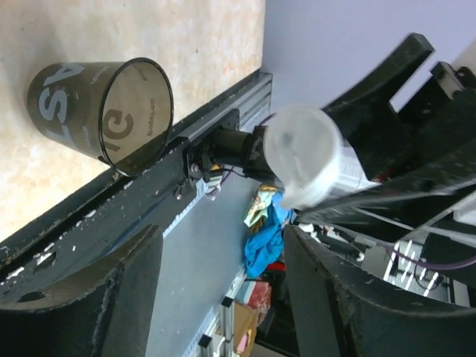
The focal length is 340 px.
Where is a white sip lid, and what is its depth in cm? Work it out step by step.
Pixel: (302, 137)
Edge pixels: (290, 106), (320, 201)
Apparent size = sqrt((320 - 290)**2 + (201 - 106)**2) = 100 px
Actual size ~ 6.4 cm
Distance from the camera = focal length * actual size / apparent size = 340 * 6.4 / 100 = 21.8 cm
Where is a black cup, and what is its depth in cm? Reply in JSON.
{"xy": [100, 103], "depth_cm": 21.6}
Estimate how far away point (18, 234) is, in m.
0.293
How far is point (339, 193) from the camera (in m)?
0.225
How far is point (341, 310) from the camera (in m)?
0.079
